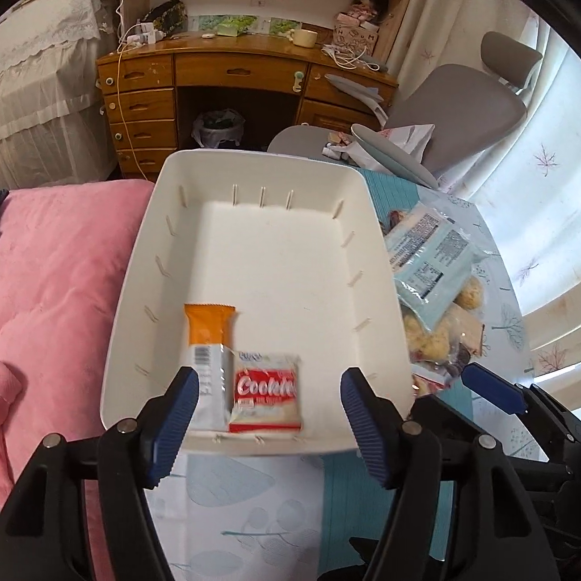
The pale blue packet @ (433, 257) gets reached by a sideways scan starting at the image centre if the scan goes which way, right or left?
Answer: Right.
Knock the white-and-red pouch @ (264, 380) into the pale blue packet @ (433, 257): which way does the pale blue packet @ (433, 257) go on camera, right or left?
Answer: Right.
